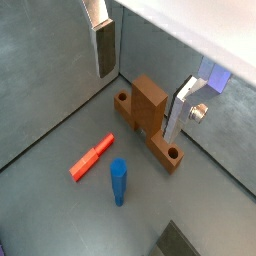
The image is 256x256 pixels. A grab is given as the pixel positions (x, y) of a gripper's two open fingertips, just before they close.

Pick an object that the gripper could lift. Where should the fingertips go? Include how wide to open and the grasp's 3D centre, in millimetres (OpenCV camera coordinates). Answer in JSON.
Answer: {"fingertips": [[103, 181], [133, 179]], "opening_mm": 44, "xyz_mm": [-9, 56, 230]}

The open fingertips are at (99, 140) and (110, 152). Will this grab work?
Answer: Yes

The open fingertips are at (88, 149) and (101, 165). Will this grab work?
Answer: Yes

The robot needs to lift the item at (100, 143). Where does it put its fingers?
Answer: [[88, 150], [100, 166]]

